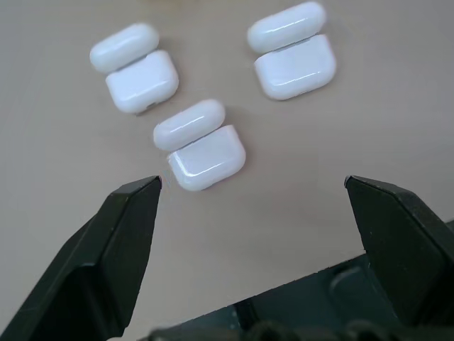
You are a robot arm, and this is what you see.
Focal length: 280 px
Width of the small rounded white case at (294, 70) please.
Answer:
0.029 meters.
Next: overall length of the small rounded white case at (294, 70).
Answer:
0.046 meters.
